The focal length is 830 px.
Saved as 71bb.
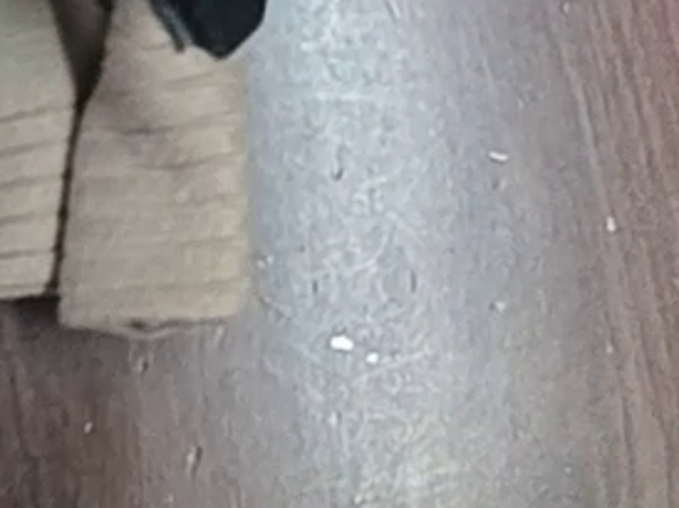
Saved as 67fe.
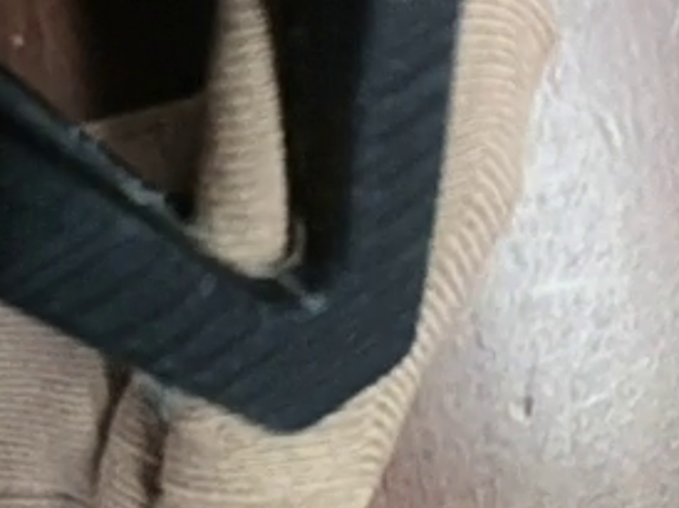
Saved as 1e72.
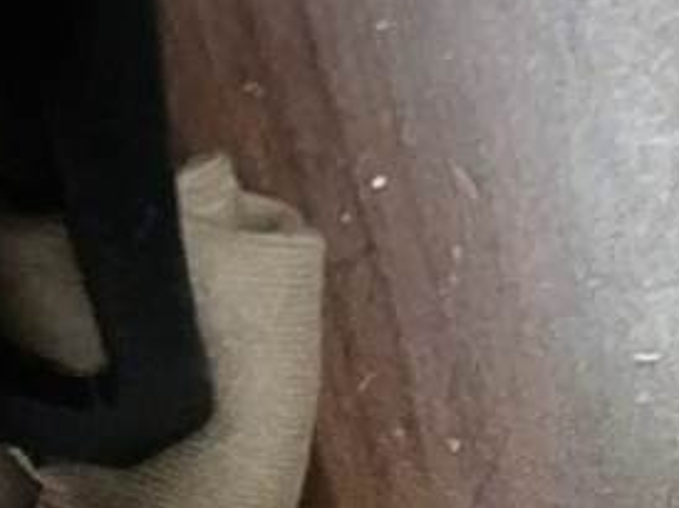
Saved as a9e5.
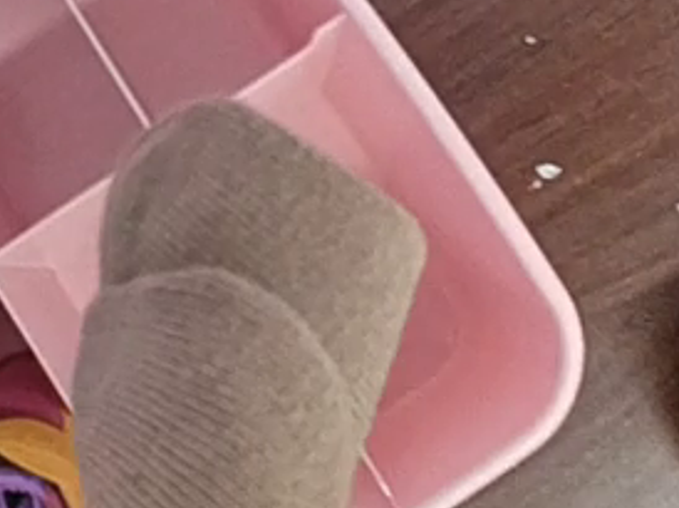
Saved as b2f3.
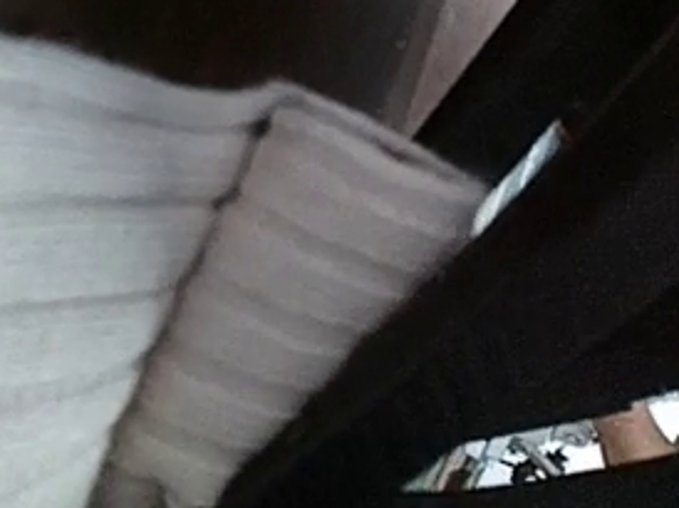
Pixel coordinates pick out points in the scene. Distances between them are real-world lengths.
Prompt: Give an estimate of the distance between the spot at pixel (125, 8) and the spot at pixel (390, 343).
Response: 3.6cm

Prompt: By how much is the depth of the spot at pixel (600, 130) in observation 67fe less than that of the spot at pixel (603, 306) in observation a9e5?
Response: 19.0cm

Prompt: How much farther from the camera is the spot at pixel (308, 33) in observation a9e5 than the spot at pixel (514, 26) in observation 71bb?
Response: 8.1cm

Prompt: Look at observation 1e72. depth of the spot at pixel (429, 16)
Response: 10.9cm

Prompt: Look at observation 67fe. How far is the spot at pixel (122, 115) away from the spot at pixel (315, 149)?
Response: 3.6cm

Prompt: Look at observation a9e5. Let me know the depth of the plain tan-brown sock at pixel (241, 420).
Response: 7.8cm

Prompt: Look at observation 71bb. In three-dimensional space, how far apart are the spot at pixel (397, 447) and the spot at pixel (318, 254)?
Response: 4.3cm

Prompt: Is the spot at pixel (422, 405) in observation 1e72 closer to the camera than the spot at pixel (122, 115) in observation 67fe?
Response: No

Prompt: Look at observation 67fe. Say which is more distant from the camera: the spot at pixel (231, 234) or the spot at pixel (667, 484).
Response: The spot at pixel (667, 484)

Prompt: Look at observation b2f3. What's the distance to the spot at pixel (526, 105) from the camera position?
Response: 10.1cm

